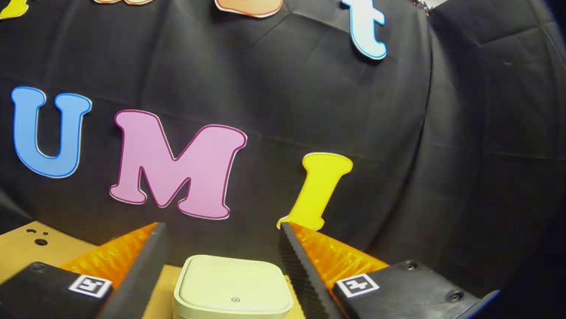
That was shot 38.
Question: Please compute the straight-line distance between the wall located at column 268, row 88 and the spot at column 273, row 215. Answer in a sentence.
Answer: The direct distance between the wall located at column 268, row 88 and the spot at column 273, row 215 works out to 401 millimetres.

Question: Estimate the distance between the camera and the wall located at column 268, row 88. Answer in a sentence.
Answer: In camera coordinates, the wall located at column 268, row 88 has a depth of 579 millimetres.

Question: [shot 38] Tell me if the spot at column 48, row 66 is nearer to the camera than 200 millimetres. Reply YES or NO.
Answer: NO

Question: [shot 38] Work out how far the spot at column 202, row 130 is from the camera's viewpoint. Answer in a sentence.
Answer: The depth of the spot at column 202, row 130 is 556 millimetres.

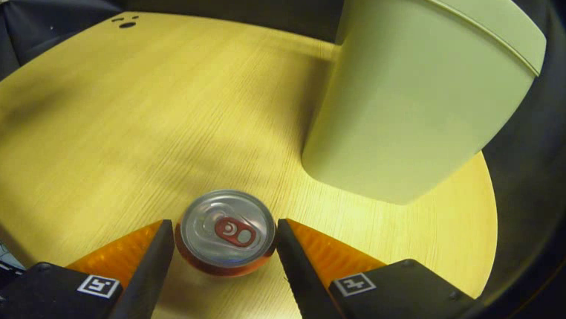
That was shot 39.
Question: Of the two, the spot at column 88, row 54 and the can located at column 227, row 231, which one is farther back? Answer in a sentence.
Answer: Out of the spot at column 88, row 54 and the can located at column 227, row 231, the one further from the camera is the spot at column 88, row 54.

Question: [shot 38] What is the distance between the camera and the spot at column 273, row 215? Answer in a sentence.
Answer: The spot at column 273, row 215 sits 675 millimetres from the camera.

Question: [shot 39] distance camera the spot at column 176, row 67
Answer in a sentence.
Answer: Looking through the camera, the spot at column 176, row 67 is about 368 millimetres away.

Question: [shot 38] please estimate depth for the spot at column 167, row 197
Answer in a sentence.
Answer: From the lens, the spot at column 167, row 197 is about 583 millimetres away.

